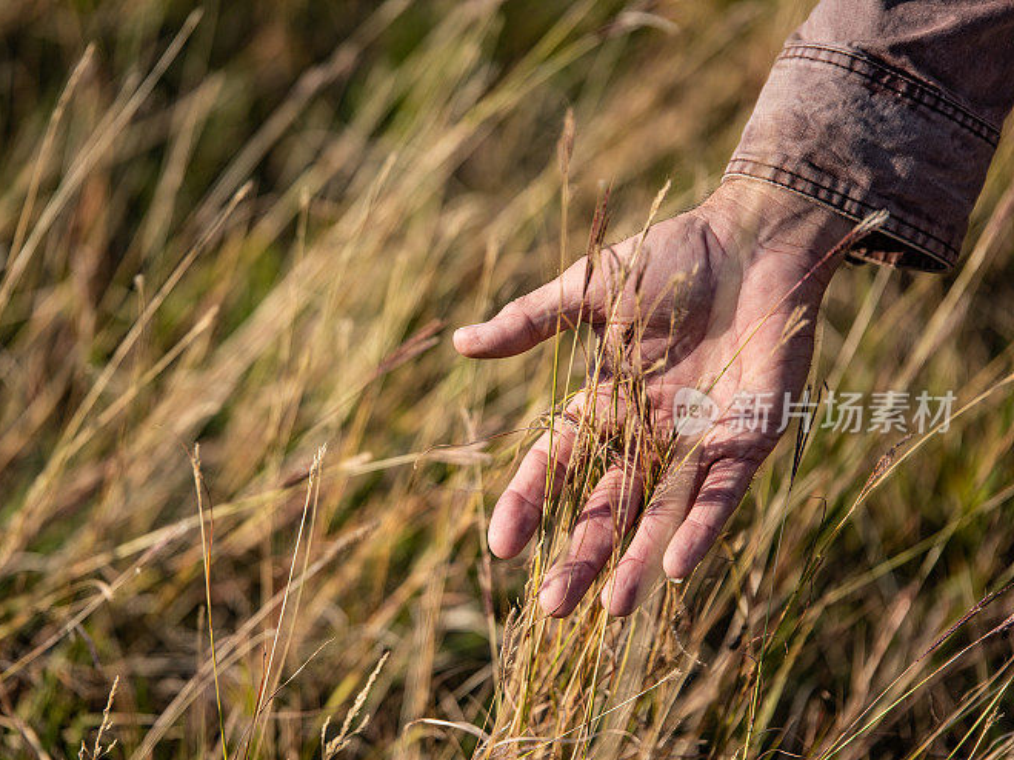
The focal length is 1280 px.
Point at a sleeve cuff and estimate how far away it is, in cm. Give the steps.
Position in the image: (871, 151)
Opposite edges: (763, 90), (970, 210)
Apparent span = √((970 − 763)² + (210 − 90)²) = 239 px
Actual span ≈ 9.2 cm
Depth = focal length × actual span ÷ apparent span = 1280 × 9.2 ÷ 239 = 49.3 cm
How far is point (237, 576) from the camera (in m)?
0.627
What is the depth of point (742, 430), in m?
0.461
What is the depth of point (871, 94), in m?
0.492
